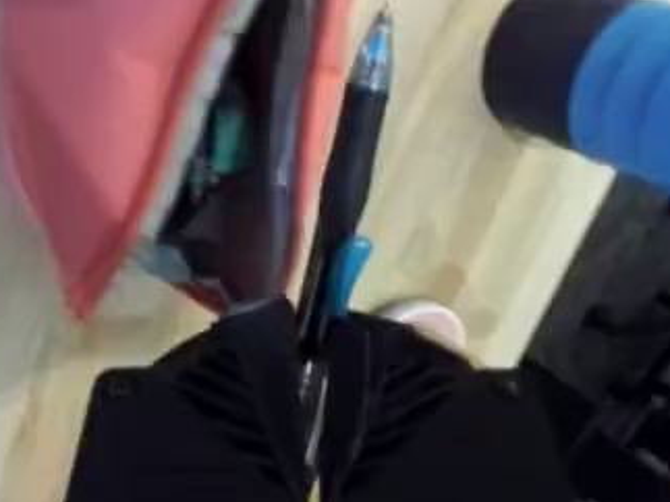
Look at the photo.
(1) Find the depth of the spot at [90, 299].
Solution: In camera coordinates, the spot at [90, 299] has a depth of 21.8 centimetres.
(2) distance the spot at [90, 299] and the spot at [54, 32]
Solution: From the spot at [90, 299] to the spot at [54, 32] it is 7.5 centimetres.
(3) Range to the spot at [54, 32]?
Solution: The spot at [54, 32] has a depth from the camera of 20.6 centimetres.
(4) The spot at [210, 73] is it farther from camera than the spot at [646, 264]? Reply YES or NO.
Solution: NO.
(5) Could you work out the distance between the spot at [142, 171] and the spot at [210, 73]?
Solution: Between the spot at [142, 171] and the spot at [210, 73], the distance is 3.3 centimetres.
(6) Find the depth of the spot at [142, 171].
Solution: The depth of the spot at [142, 171] is 21.0 centimetres.
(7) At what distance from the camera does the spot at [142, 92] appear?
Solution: The spot at [142, 92] is at a depth of 20.4 centimetres.
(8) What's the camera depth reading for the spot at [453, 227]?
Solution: The depth of the spot at [453, 227] is 41.5 centimetres.
